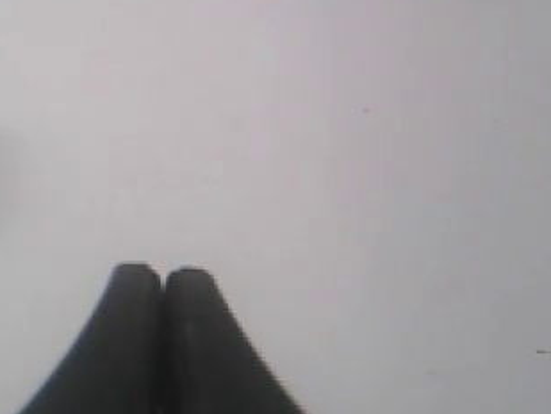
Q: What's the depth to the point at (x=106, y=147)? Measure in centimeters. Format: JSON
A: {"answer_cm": 39.1}
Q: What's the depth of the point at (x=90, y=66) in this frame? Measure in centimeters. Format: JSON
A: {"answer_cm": 43.5}
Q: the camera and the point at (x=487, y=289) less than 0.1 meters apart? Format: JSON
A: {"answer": false}
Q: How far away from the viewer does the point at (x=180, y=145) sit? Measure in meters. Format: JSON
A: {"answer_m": 0.399}
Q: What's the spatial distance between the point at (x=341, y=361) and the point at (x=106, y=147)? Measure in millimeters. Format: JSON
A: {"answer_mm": 143}
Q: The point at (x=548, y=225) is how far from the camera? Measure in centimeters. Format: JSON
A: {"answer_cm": 38.9}
